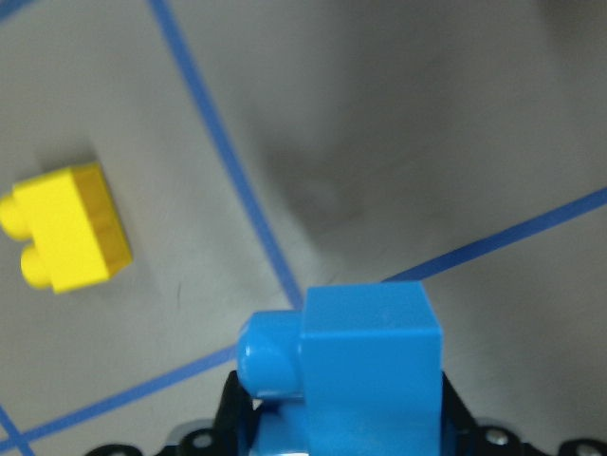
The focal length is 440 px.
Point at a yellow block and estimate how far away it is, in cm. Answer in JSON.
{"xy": [62, 209], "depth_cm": 26.0}
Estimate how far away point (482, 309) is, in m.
0.289
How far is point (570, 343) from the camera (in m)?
0.292
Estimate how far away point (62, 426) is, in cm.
33.4
